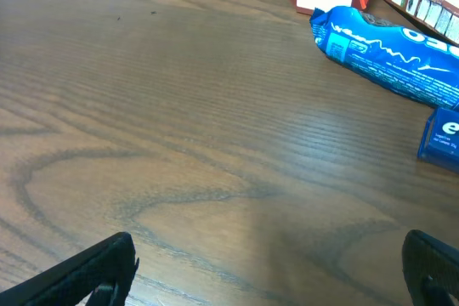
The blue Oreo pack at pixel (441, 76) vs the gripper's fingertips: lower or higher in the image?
higher
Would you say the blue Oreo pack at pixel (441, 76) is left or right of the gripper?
right
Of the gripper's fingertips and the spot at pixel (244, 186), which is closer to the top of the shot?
the spot at pixel (244, 186)
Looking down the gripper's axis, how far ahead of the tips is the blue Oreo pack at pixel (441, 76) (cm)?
approximately 12.9cm
